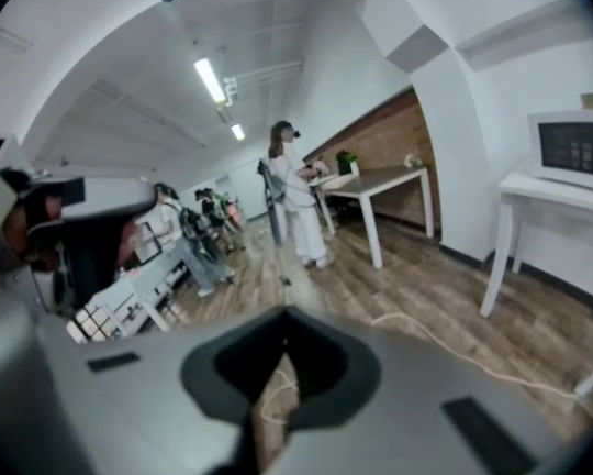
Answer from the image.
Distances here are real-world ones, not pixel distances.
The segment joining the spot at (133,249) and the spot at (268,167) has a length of 5.9 feet.
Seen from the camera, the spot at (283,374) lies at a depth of 2.8 feet.
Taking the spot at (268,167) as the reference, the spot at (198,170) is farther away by 11.0 feet.
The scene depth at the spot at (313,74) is 6.0 feet.
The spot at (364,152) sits 6.7 feet from the camera.
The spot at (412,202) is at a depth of 5.3 feet.
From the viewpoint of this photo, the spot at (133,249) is 4.6 feet away.
